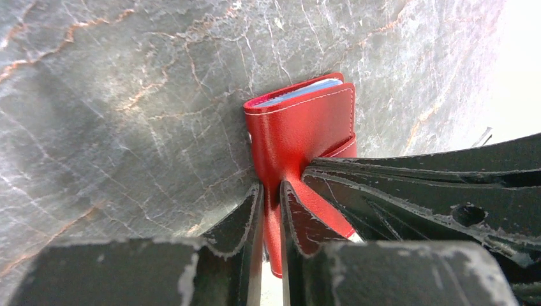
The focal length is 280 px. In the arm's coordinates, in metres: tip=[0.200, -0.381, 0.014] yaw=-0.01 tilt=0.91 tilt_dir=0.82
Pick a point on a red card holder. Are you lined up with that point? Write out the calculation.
Red card holder: at (301, 127)
Going straight down, the gripper lands at: (262, 184)
Gap right in the image ≈ 0.013 m
Gap up in the image ≈ 0.033 m
Image right, in the arm's axes = (cos(yaw), sin(yaw)) = (cos(-0.01), sin(-0.01)) = (1.000, -0.010)
Image up, in the arm's axes = (-sin(yaw), cos(yaw)) = (0.010, 1.000)
Move = gap right × image right + gap up × image up = 0.013 × (1.000, -0.010) + 0.033 × (0.010, 1.000) = (0.013, 0.033) m
Goal = tip + move = (0.200, -0.381) + (0.013, 0.033) = (0.213, -0.348) m
Length of the move = √(0.013² + 0.033²) = 0.035 m
Lined up (within 0.02 m)? 0.035 ≥ 0.02, so no
